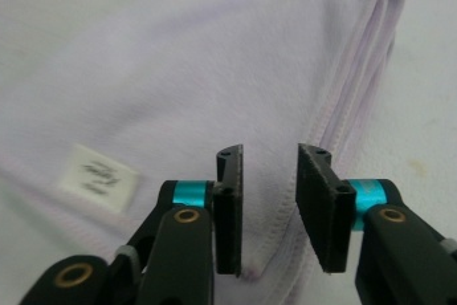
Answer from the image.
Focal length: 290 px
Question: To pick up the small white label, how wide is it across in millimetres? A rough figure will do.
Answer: 27

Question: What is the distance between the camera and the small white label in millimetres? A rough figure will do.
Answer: 163

